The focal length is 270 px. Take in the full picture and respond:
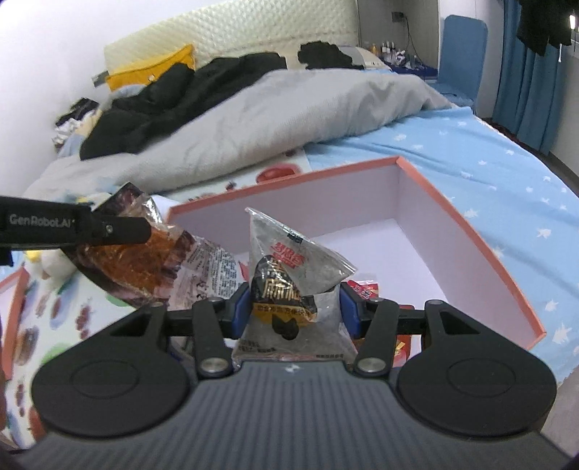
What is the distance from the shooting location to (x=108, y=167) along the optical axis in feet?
1.940

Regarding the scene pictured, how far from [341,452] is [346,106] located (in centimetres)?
65.5

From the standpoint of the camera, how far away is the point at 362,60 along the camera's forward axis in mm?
1265

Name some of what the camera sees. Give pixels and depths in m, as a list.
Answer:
- grey triangular pouch (293, 278): 0.132 m
- pink box (470, 231): 0.238 m
- amber snack packet (145, 264): 0.166 m

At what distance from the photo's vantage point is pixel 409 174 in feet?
1.091

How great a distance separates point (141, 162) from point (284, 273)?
575 millimetres

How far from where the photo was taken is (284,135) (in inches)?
22.17

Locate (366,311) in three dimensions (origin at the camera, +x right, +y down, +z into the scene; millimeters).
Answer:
(28, 34, 98)

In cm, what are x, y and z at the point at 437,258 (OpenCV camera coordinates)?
(18.9, 4.5, 31.6)

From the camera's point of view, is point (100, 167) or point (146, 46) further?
point (146, 46)

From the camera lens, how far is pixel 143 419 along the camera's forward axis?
35mm

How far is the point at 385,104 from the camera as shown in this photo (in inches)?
25.29

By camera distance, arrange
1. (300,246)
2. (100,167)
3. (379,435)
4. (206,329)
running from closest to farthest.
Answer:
1. (379,435)
2. (206,329)
3. (300,246)
4. (100,167)

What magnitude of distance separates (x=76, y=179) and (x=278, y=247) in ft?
2.597

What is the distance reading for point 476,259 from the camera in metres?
0.234

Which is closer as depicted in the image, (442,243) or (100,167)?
(442,243)

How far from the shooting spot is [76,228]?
0.093 meters

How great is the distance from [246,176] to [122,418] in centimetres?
56.4
